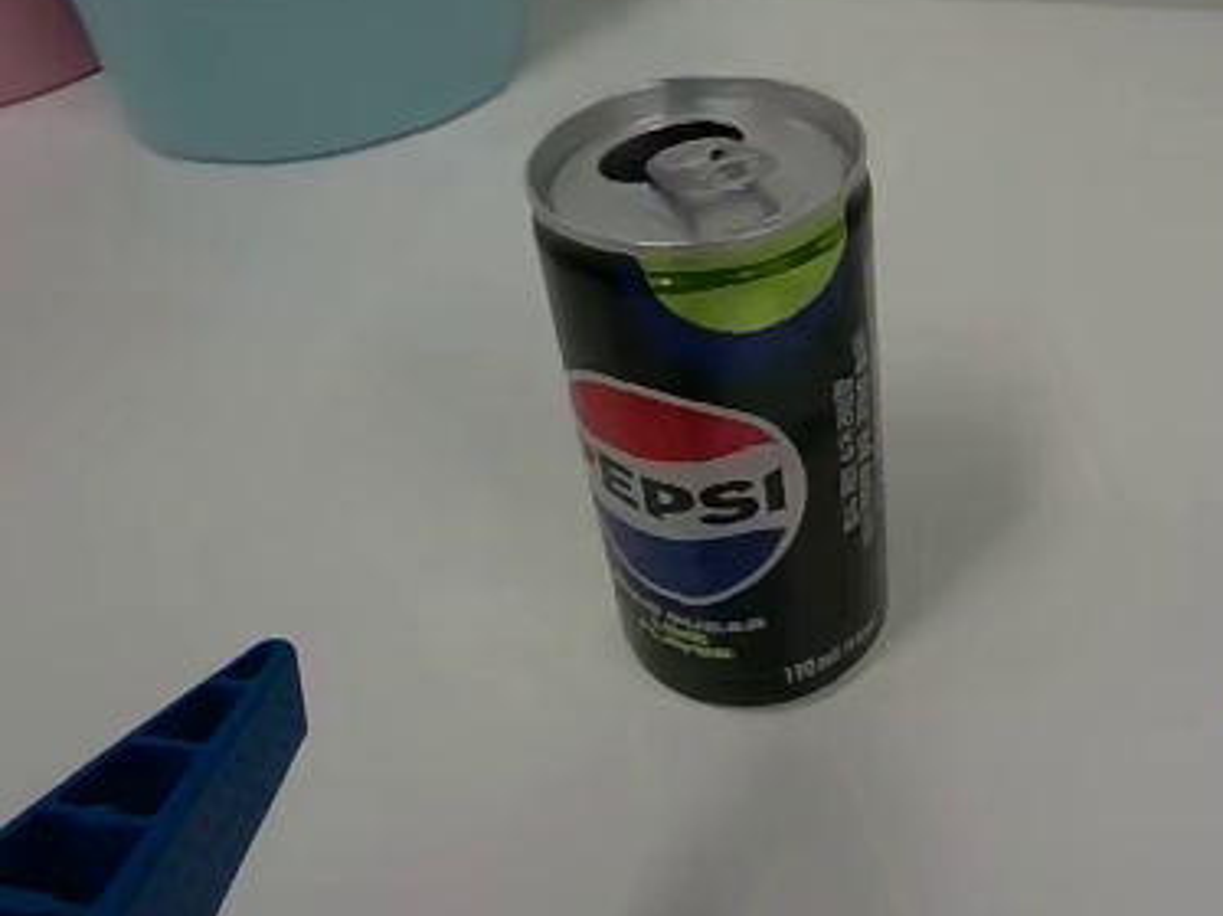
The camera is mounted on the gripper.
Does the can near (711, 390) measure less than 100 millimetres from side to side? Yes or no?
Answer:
yes
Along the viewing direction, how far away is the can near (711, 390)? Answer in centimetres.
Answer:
around 19.2 centimetres
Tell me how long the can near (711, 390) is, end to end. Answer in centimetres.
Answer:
around 11.2 centimetres
